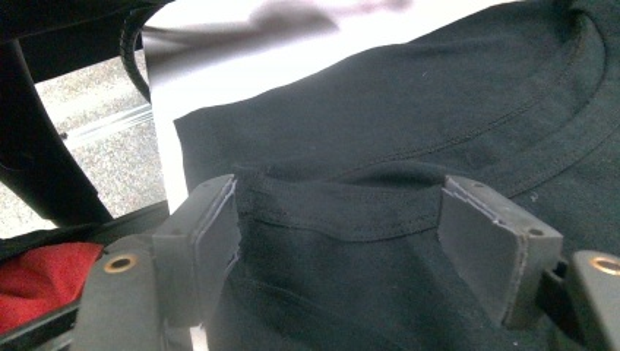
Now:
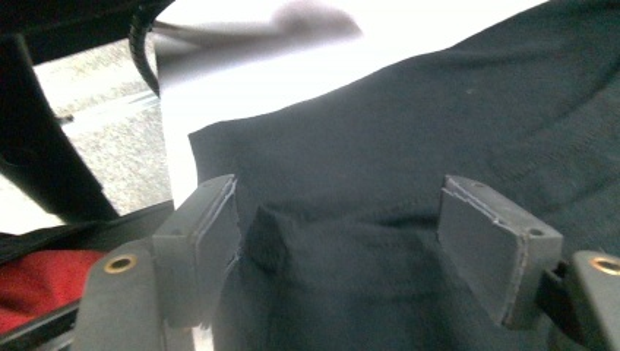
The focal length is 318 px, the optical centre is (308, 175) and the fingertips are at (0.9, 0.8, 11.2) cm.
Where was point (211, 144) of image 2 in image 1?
[194, 127]
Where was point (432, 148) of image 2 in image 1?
[392, 122]
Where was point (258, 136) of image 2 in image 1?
[237, 118]
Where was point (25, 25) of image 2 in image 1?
[24, 29]
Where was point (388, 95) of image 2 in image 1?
[352, 80]
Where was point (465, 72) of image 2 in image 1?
[420, 60]
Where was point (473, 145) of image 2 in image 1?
[430, 117]
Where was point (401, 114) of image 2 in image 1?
[365, 94]
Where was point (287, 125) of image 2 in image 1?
[264, 107]
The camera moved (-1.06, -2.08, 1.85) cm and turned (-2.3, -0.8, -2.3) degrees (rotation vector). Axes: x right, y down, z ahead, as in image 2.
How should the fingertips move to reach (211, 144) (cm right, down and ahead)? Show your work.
In image 1: (194, 127)
Lens distortion: small
Corrected for the turn = (194, 127) rotated by (2.3, 0.8, 2.3) degrees = (200, 110)
Shift in y = 110 − 144 = -34 px
Pixels from centre = 110 − 175 = -65 px
Depth = (focal length × move down − pixels from centre × move ahead) / shift = (318 × (-2.08) − (-65) × 1.85) / (-34) = (-661.44 − (-120.25)) / (-34) = -541.19 / (-34) = 15.9 cm
Right of the camera = (x − centre x) × depth / focal length = (211 − 308) × 15.9 / 318 = -4.8 cm
Down from the camera = (y − centre y) × depth / focal length = (144 − 175) × 15.9 / 318 = -1.6 cm
Offset = (right, down, depth) − fingertips = (-4.8, -1.6, 15.9) − (0.9, 0.8, 11.2) = (-5.7, -2.4, 4.7) cm
Between the fingers? no
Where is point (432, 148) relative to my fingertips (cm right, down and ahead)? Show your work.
In image 1: (392, 122)
Lens distortion: small
Corrected for the turn = (392, 122) rotated by (2.3, 0.8, 2.3) degrees = (400, 112)
Shift in y = 112 − 148 = -36 px
Pixels from centre = 112 − 175 = -63 px
Depth = (focal length × move down − pixels from centre × move ahead) / shift = (318 × (-2.08) − (-63) × 1.85) / (-36) = (-661.44 − (-116.55)) / (-36) = -544.89 / (-36) = 15.1 cm
Right of the camera = (x − centre x) × depth / focal length = (432 − 308) × 15.1 / 318 = 5.9 cm
Down from the camera = (y − centre y) × depth / focal length = (148 − 175) × 15.1 / 318 = -1.3 cm
Offset = (right, down, depth) − fingertips = (5.9, -1.3, 15.1) − (0.9, 0.8, 11.2) = (5.0, -2.1, 3.9) cm
Between the fingers? no
